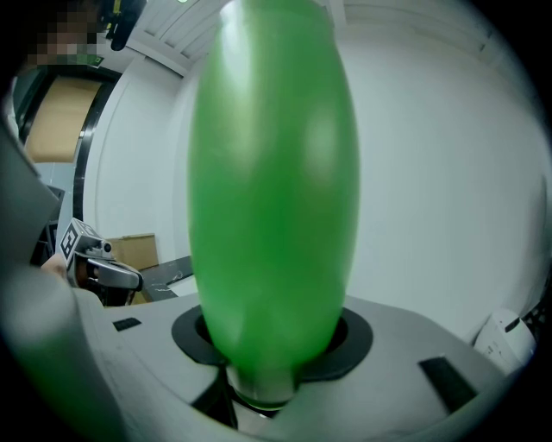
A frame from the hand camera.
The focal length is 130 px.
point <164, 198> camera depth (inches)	31.0
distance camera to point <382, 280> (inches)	18.0
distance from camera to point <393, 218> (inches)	17.1
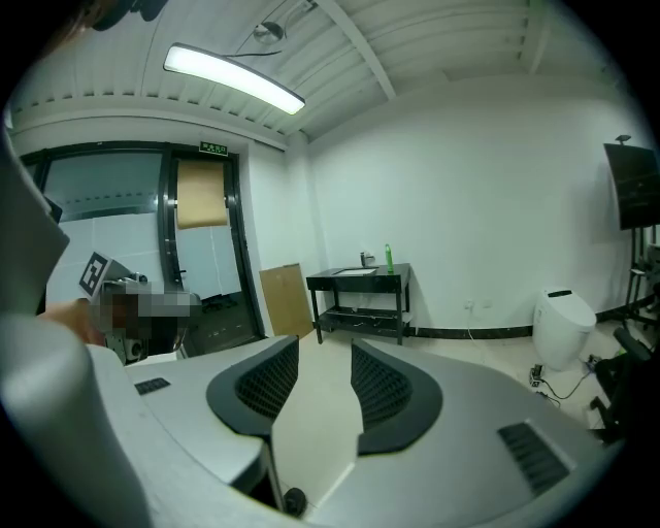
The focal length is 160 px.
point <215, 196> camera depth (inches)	59.8
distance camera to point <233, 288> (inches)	65.6
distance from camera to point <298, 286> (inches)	79.1
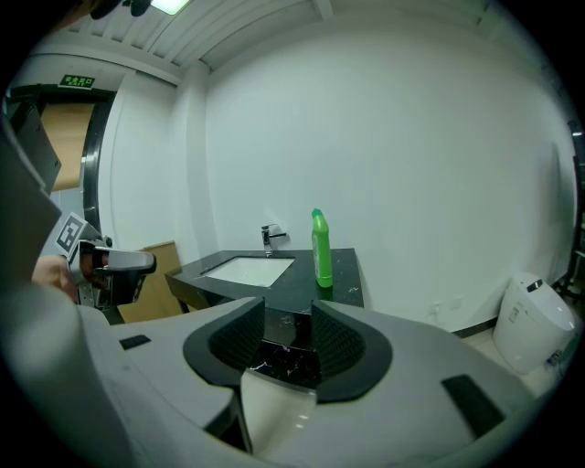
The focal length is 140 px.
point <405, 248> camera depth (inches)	23.7
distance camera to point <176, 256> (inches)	38.7
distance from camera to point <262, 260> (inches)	30.7
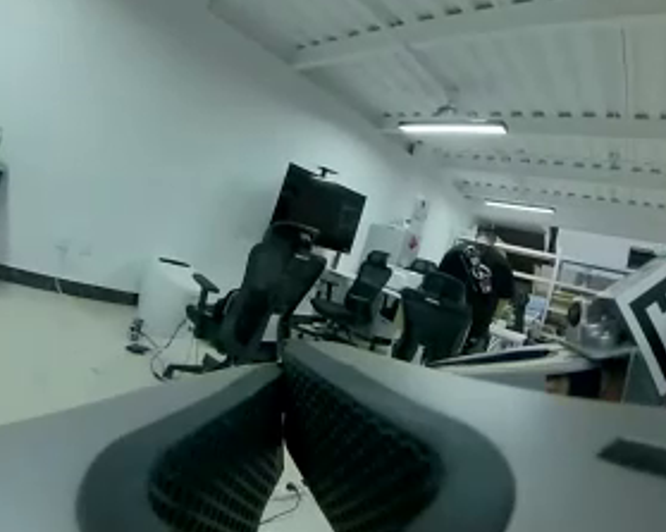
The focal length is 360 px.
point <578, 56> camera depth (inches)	84.5
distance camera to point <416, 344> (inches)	108.3
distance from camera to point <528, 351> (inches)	10.3
